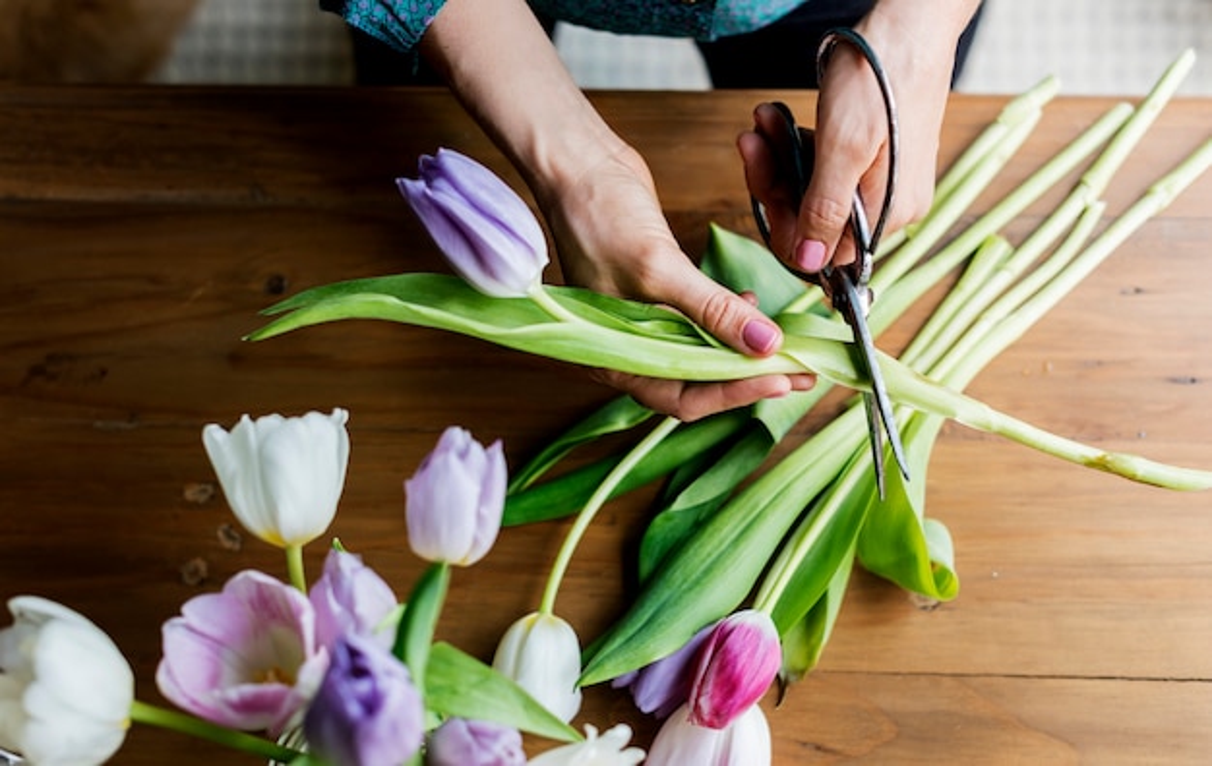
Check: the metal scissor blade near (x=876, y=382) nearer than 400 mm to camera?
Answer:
no
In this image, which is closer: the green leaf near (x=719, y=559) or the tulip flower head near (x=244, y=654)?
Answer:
the tulip flower head
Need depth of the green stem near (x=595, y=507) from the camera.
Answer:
867 mm
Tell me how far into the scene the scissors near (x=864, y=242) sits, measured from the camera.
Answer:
827 mm
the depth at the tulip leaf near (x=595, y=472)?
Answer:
890 mm
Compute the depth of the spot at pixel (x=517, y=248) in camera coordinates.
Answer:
738 mm
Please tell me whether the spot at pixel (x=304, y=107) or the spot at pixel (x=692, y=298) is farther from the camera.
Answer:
the spot at pixel (x=304, y=107)
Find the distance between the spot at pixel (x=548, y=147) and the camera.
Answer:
867 mm
